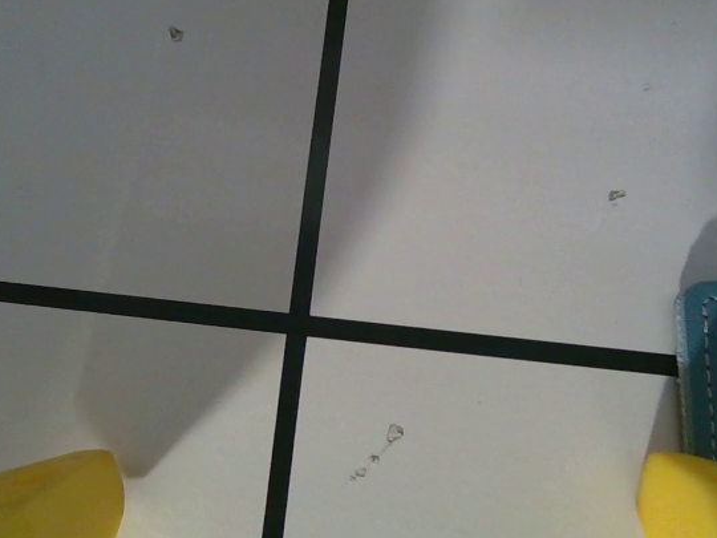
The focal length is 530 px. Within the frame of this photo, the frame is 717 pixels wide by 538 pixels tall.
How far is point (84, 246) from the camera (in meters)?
0.104

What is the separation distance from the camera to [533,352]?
9.7cm

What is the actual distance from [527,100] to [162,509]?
105 mm

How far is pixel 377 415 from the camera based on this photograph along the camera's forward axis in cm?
9.7

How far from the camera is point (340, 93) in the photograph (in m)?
0.106

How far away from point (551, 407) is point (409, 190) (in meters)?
0.049

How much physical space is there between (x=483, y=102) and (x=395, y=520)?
8.2cm

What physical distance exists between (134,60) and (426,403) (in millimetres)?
90

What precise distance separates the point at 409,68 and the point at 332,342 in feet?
0.185

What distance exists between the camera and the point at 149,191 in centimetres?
10.5

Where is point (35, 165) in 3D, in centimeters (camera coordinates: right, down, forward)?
(-6.5, -2.1, 10.7)

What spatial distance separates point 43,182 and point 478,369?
9.4 cm

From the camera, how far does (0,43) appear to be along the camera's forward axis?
0.111 metres

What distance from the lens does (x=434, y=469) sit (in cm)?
9.5

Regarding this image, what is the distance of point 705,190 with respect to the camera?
0.327 feet

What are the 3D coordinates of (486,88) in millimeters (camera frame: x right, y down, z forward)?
(26, -36, 105)

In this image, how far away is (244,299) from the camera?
0.101m

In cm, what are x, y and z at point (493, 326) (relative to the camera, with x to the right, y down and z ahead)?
(2.5, 1.1, 9.8)
